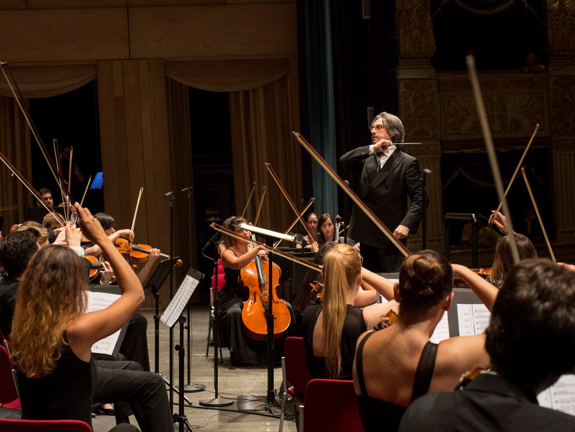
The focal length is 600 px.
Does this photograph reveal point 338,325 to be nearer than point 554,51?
Yes

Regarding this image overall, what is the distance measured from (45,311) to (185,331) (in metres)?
4.75

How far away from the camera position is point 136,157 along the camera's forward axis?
293 inches

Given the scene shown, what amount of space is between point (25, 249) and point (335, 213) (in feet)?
13.3

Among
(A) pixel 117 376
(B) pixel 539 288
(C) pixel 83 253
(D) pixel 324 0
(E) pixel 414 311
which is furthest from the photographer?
(D) pixel 324 0

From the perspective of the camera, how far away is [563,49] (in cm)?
761

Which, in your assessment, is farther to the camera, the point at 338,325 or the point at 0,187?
the point at 0,187

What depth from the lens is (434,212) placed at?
7.46 m

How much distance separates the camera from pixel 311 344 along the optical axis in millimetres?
2317

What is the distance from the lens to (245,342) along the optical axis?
15.3 ft

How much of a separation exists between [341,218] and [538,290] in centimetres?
559

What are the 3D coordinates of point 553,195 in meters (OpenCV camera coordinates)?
(3.44, -0.27, 7.75)

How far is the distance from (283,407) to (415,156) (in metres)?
5.09

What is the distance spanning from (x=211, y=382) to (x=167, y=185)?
371 centimetres

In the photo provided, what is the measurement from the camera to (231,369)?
4.58 m

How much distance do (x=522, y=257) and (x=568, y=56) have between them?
591 cm

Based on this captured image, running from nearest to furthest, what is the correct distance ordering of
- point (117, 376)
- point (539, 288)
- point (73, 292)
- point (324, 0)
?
point (539, 288)
point (73, 292)
point (117, 376)
point (324, 0)

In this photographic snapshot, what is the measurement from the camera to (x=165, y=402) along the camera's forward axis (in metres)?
2.53

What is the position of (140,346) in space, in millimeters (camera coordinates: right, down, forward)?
(-889, 792, 3665)

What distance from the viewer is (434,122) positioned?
735 centimetres

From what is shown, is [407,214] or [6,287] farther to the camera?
[407,214]

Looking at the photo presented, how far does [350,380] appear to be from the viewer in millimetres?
2141

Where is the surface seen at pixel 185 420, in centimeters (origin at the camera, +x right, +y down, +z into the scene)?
(-50, 101, 299)
